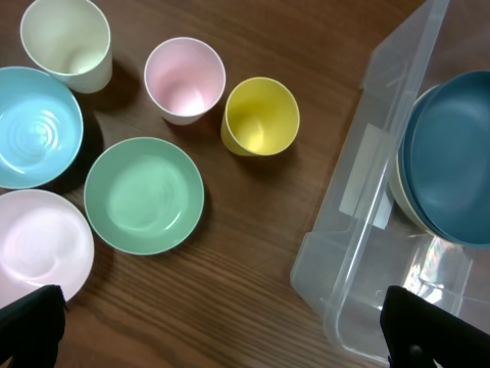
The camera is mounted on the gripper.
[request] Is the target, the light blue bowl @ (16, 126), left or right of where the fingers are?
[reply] left
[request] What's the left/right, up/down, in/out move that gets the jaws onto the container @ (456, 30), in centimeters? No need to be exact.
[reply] right 26, up 7, forward 34
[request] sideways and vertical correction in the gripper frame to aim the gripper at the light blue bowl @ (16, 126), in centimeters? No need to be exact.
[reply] left 23, down 3
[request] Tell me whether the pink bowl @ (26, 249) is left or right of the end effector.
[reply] left
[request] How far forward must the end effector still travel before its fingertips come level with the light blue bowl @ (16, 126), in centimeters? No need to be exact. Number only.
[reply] 28
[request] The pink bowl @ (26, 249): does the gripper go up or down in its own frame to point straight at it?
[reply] down
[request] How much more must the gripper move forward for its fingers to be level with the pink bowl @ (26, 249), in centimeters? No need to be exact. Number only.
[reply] 21
